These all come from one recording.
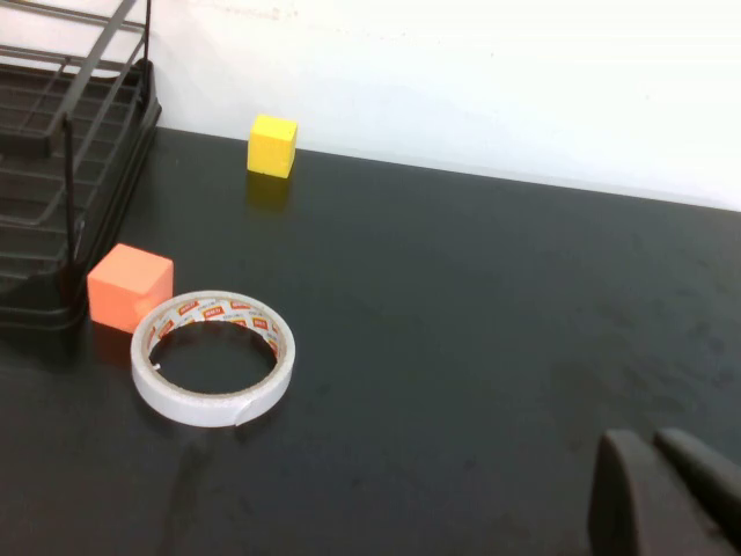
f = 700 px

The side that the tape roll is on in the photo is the left.
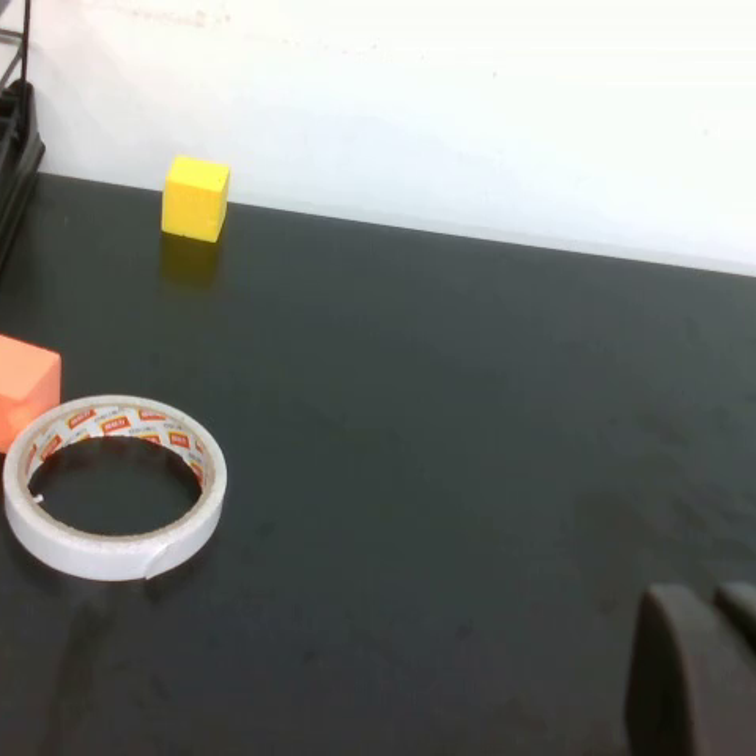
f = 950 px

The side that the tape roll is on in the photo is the left.
